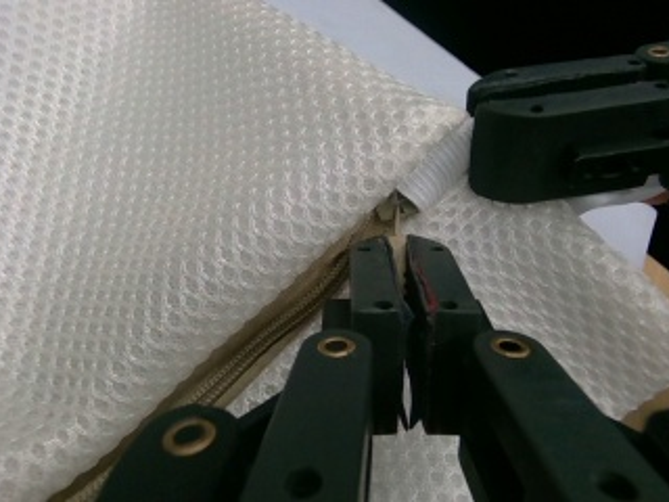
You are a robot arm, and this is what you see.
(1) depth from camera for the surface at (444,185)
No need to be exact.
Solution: 14 cm
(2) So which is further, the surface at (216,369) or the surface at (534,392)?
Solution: the surface at (216,369)
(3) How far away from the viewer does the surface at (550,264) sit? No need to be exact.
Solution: 13 cm
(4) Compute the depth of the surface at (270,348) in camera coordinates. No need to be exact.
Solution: 12 cm
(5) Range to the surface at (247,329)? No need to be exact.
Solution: 12 cm
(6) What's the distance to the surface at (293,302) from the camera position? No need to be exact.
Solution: 12 cm
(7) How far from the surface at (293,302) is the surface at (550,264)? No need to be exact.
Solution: 8 cm
